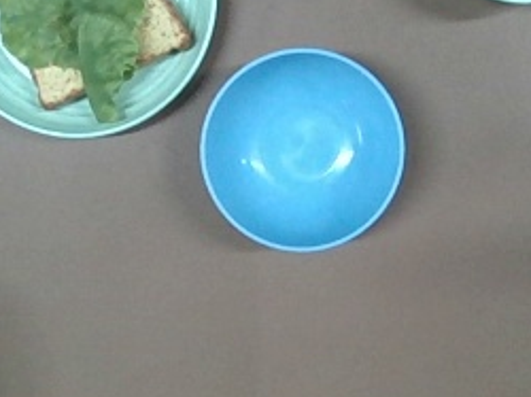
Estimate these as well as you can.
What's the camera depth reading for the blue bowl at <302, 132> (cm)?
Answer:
59.3 centimetres.
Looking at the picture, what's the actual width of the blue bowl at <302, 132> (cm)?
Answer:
13.6 centimetres.
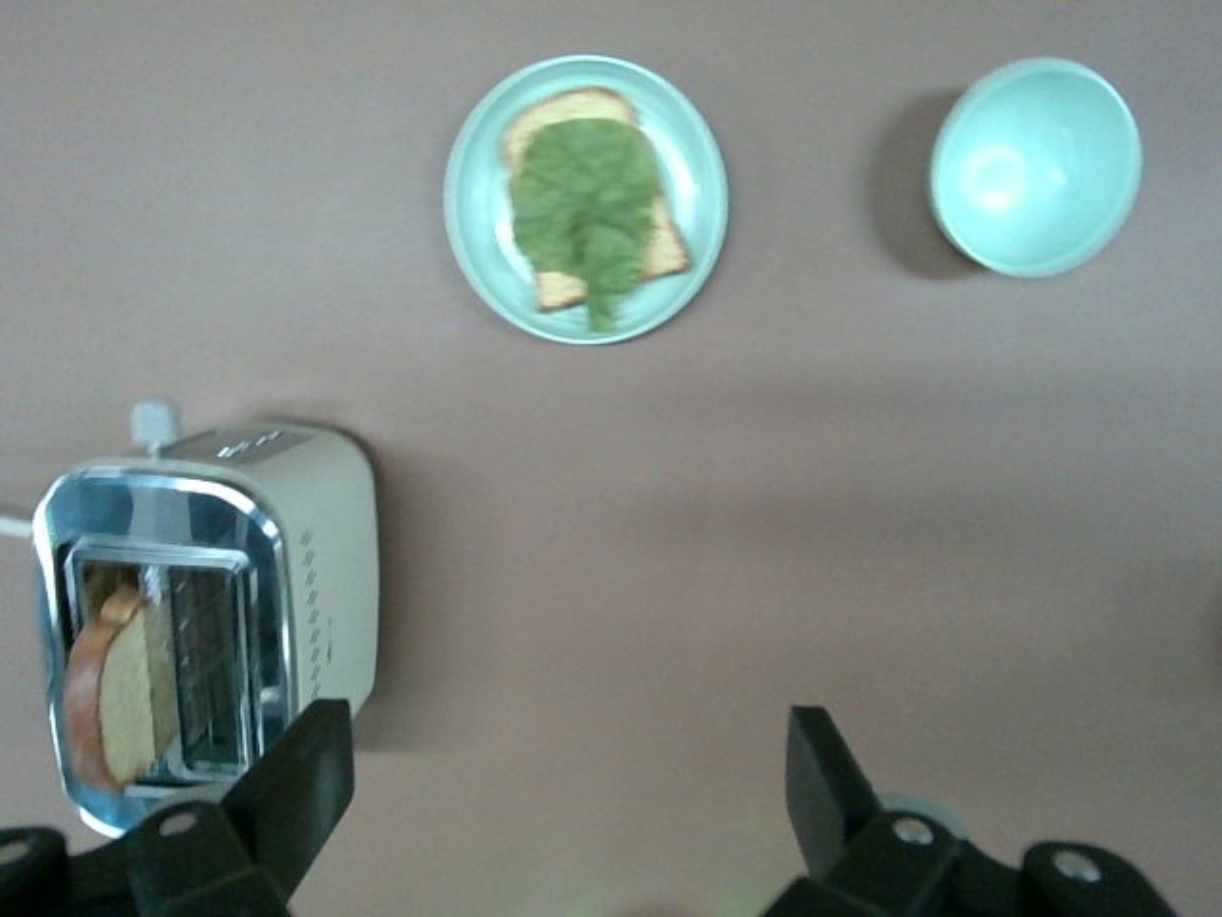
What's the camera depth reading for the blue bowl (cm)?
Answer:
52.7 centimetres.
